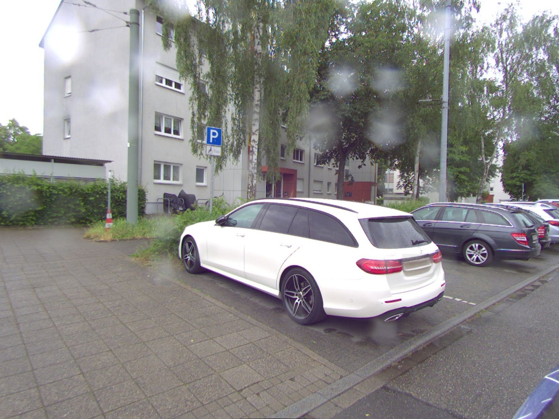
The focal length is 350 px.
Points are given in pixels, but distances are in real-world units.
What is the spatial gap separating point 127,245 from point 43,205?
5231 millimetres

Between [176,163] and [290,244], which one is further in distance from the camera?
[176,163]

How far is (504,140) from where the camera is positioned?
26461 millimetres

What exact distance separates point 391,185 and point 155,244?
60.7 m

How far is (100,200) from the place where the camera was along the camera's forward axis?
1273 cm

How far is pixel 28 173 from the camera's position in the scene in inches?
479

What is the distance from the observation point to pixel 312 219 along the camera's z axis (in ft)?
14.4

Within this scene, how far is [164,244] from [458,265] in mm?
6685

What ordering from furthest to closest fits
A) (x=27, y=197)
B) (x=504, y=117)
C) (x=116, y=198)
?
(x=504, y=117)
(x=116, y=198)
(x=27, y=197)

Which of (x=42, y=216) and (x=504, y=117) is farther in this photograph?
(x=504, y=117)

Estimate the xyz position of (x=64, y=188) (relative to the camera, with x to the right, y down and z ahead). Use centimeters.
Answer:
(-745, -72, 1195)

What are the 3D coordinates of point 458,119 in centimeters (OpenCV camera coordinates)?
(974, -469, 1883)

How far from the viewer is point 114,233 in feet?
31.4

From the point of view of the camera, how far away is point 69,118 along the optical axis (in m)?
22.2

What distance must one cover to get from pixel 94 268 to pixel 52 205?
23.2 ft

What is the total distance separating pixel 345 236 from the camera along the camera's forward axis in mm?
4037

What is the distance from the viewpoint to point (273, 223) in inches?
189

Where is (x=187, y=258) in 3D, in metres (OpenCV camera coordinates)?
(-1.77, 0.91, 6.62)

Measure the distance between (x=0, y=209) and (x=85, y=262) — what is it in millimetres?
6563

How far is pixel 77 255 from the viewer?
721cm

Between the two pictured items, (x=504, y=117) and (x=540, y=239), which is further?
(x=504, y=117)

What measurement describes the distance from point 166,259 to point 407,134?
21.2 meters

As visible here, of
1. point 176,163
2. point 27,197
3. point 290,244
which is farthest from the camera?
point 176,163
